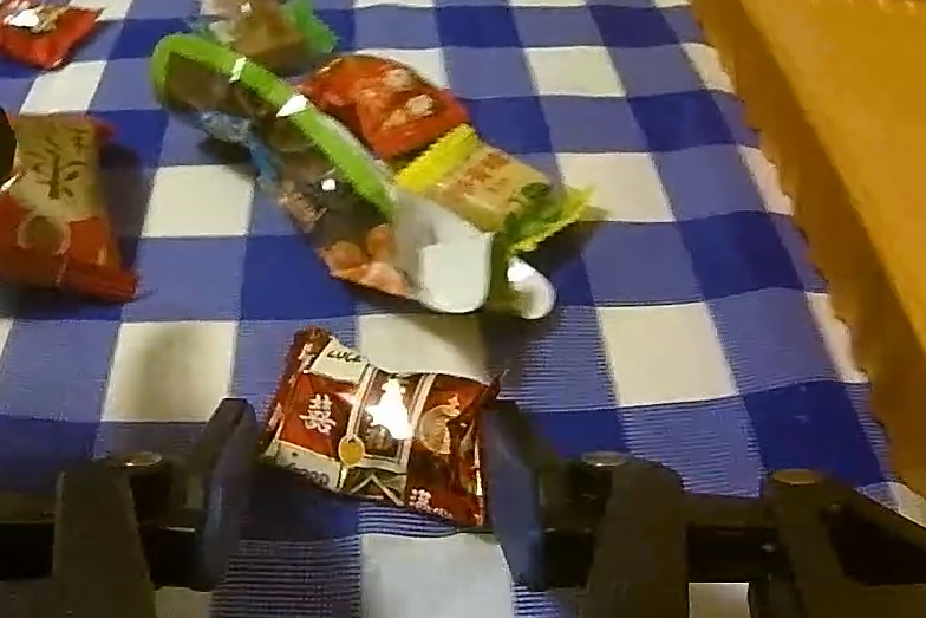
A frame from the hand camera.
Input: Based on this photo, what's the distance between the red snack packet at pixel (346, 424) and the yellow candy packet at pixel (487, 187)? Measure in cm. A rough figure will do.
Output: Around 9 cm
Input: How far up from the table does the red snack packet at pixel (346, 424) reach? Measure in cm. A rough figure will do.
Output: Around 3 cm
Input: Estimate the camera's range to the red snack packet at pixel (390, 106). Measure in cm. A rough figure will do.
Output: Around 24 cm
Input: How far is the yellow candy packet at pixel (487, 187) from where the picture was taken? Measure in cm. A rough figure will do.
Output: Around 22 cm
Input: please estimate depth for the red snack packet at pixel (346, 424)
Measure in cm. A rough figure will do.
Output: Around 15 cm
